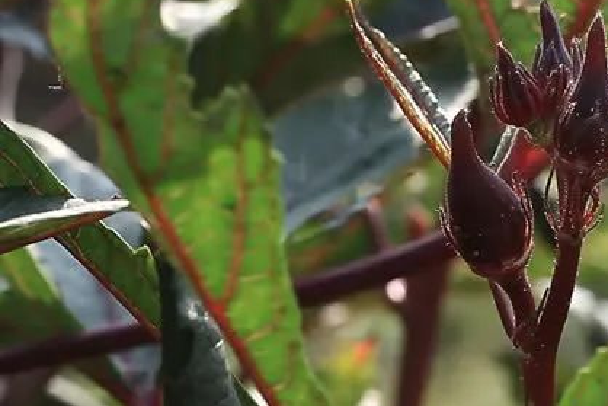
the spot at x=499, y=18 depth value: 52 centimetres
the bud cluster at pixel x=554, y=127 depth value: 39 centimetres
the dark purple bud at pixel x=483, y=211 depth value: 38 centimetres
